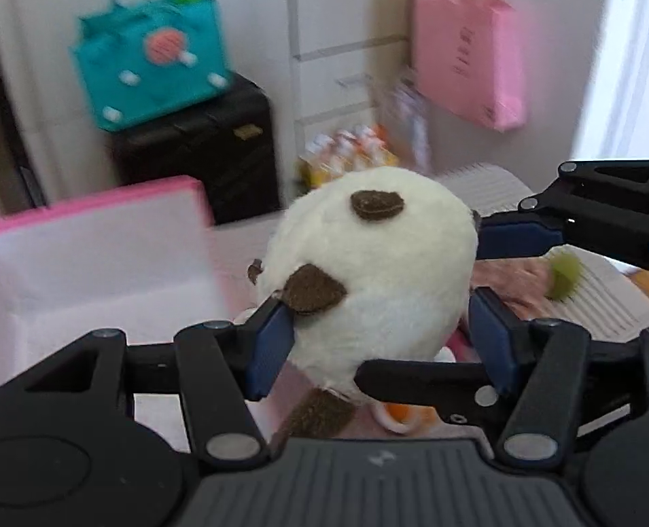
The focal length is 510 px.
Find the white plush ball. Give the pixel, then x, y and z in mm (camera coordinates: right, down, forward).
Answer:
[376, 267], at (15, 1, 144)

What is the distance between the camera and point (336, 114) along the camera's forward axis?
1.380 meters

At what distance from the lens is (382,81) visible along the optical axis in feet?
4.507

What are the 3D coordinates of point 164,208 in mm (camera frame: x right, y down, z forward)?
(-130, -42, 397)

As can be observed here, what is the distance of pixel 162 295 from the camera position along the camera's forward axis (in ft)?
1.445

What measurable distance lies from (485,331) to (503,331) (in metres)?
0.013

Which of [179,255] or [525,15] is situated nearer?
[179,255]

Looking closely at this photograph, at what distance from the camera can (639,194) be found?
0.170 metres

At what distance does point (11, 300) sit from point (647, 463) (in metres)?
0.471

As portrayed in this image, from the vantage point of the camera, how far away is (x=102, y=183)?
1.172 m

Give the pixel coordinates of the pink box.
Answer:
(57, 267)

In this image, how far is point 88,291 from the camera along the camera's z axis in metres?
0.418

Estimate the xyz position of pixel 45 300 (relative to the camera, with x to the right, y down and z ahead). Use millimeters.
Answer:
(-252, 42, 409)

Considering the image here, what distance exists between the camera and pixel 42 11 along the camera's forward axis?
33.43 inches

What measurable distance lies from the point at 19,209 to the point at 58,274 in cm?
111.6

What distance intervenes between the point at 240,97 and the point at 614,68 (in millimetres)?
752

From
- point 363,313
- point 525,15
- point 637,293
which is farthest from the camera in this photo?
point 525,15

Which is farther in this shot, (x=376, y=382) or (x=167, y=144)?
(x=167, y=144)

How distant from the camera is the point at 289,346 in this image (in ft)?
0.475

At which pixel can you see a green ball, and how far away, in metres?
(567,275), 0.407 metres
